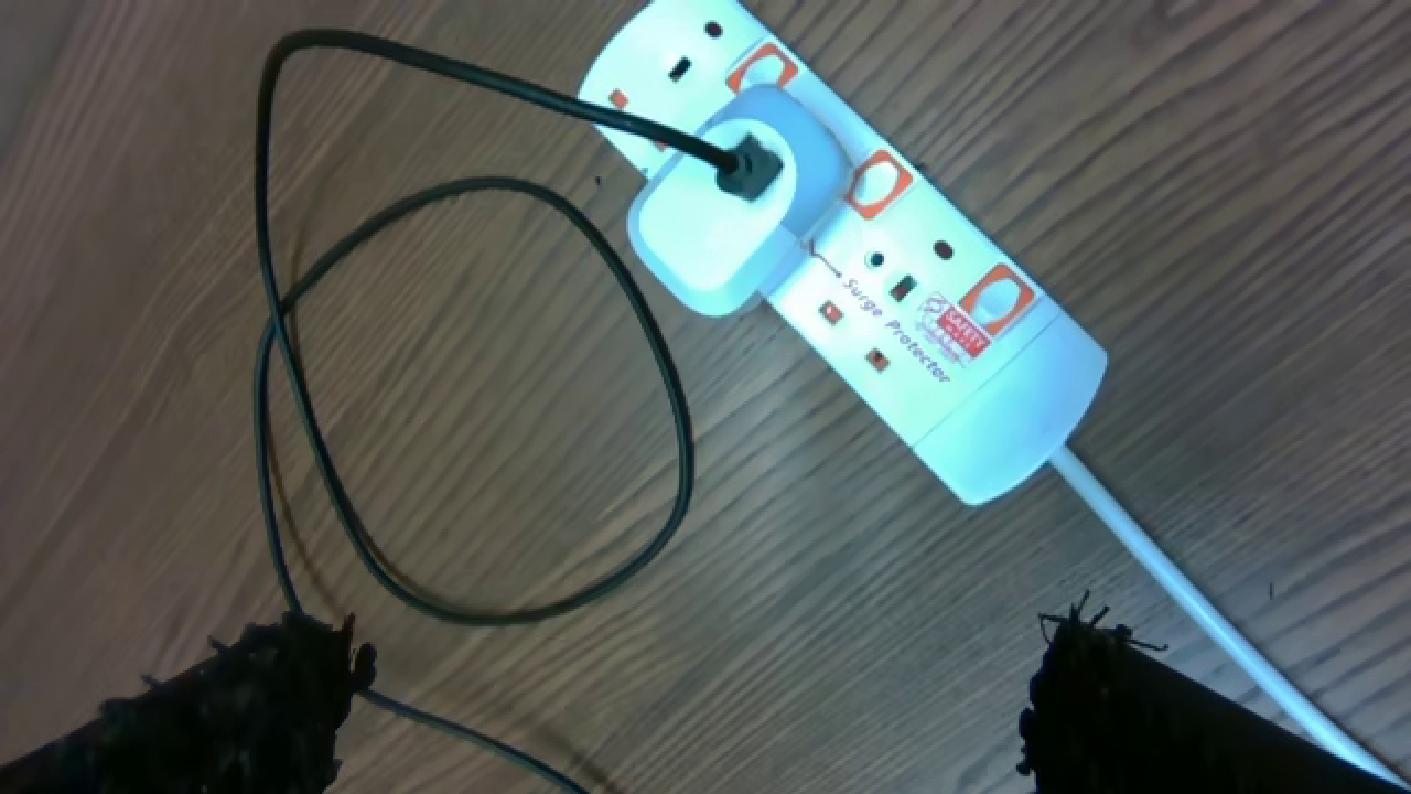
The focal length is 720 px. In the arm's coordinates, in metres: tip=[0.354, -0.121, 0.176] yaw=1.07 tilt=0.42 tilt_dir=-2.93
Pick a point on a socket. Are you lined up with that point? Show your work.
Socket: pixel (953, 373)
Going straight down, the gripper lands at: (838, 430)
Offset right in the picture ≈ 0.039 m
Offset up in the picture ≈ 0.025 m
Picture right, in the arm's axes = (cos(yaw), sin(yaw)) = (cos(1.07), sin(1.07)) = (0.480, 0.877)
Picture up, in the arm's axes = (-sin(yaw), cos(yaw)) = (-0.877, 0.480)
Move = offset right × picture right + offset up × picture up = 0.039 × (0.480, 0.877) + 0.025 × (-0.877, 0.480) = (-0.003, 0.046) m
Goal = tip + move = (0.354, -0.121) + (-0.003, 0.046) = (0.351, -0.075) m
Distance to move = √((-0.003)² + 0.046²) = 0.046 m
Lined up (within 0.02 m)? 0.046 ≥ 0.02, so no
